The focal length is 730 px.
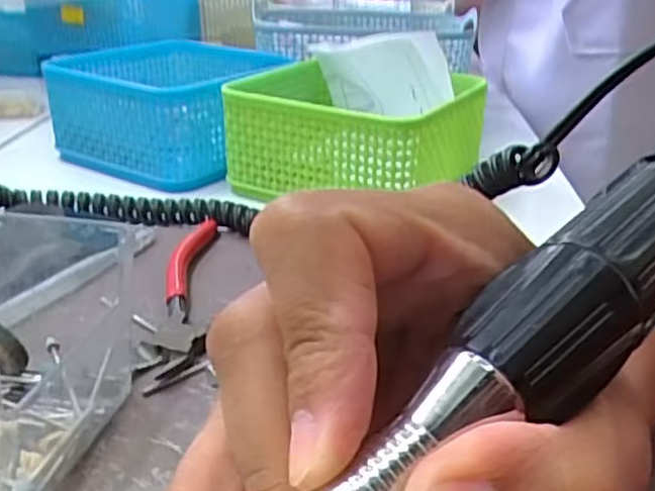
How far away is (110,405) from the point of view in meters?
0.249

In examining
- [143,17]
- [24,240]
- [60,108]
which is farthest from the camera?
[143,17]

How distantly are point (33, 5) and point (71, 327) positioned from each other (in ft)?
1.596

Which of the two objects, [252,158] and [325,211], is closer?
[325,211]

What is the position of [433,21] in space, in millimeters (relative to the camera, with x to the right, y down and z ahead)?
(88, -186, 604)

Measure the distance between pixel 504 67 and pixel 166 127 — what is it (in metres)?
0.380

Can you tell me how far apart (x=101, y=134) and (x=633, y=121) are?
447 millimetres

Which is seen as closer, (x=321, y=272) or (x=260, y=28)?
(x=321, y=272)

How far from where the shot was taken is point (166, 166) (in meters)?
0.449

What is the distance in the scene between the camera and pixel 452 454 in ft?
0.361

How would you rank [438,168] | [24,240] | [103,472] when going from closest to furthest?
[103,472], [24,240], [438,168]

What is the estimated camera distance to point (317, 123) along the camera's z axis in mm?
401

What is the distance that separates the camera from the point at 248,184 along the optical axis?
44.4 cm

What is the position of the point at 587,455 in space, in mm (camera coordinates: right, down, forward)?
(40, 33, 112)

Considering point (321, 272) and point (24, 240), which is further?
point (24, 240)

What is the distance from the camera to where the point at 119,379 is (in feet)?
0.865

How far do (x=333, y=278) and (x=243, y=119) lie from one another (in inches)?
12.46

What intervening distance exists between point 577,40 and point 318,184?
0.978 feet

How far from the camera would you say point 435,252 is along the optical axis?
0.451ft

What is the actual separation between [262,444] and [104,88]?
37.3cm

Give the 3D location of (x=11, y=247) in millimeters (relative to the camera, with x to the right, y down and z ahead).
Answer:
(-108, 1, 256)

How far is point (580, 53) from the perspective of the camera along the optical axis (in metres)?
0.598

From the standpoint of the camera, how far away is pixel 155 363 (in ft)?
0.923
